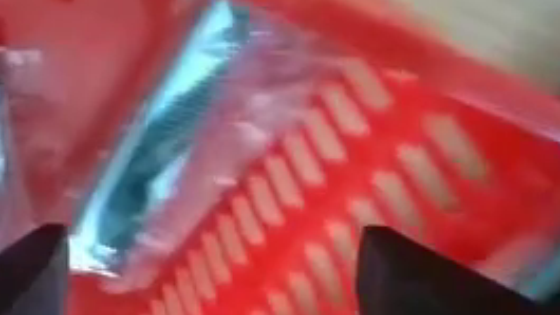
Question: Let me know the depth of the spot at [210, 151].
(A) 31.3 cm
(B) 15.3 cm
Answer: B

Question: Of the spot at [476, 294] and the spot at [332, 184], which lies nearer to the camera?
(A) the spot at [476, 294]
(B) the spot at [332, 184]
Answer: A

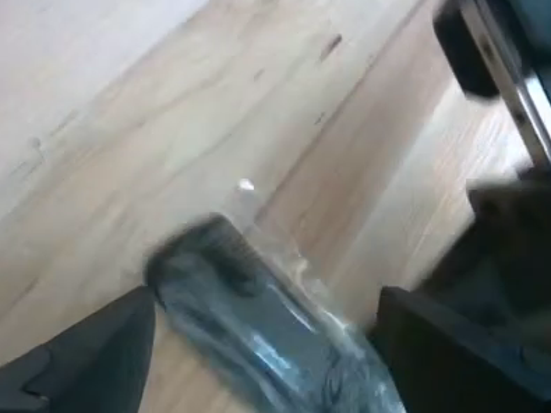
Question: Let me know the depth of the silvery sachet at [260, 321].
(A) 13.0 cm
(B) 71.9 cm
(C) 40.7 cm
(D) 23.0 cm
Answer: A

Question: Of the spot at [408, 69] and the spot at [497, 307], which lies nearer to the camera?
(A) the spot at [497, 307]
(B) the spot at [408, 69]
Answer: A

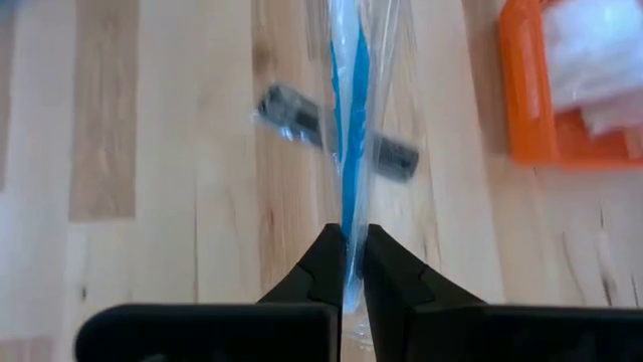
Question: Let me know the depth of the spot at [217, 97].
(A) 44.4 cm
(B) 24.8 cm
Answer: B

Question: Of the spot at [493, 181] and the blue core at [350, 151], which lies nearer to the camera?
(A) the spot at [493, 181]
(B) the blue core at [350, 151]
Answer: B

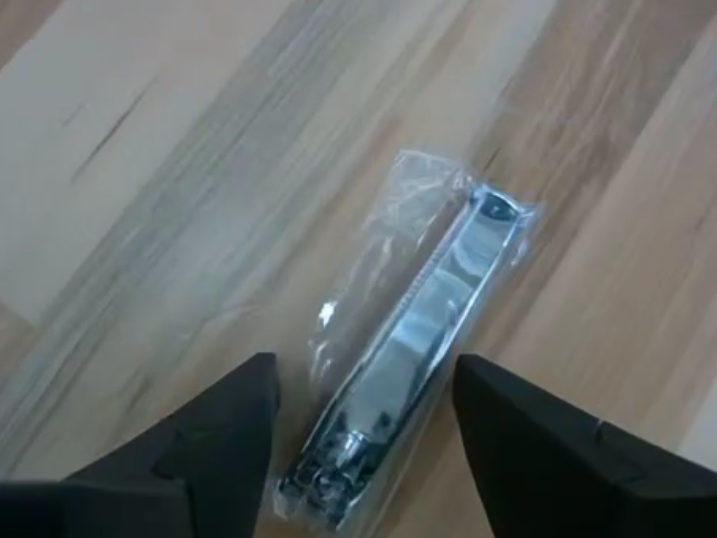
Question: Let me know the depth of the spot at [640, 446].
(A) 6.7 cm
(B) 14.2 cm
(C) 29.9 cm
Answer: A

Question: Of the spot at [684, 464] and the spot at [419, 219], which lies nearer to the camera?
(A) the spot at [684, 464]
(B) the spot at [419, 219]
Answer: A

